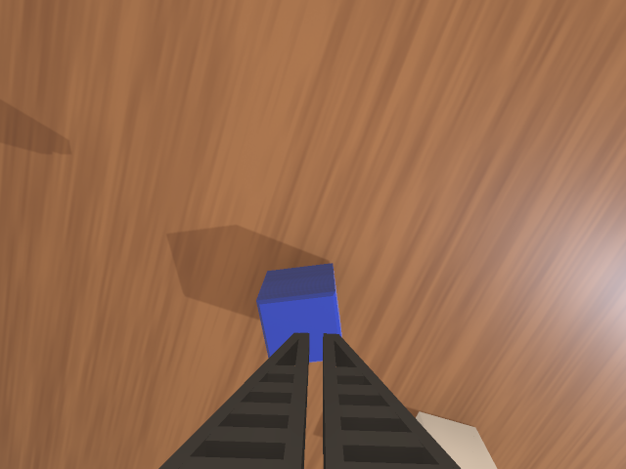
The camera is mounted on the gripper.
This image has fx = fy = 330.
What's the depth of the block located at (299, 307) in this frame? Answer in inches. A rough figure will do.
6 in
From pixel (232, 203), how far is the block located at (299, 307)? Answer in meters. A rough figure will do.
0.06 m
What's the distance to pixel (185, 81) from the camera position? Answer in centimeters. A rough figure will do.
16 cm
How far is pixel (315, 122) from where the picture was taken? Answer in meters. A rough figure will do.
0.16 m
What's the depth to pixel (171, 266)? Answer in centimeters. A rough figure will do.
18 cm
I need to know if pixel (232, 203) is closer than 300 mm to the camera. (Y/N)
Y
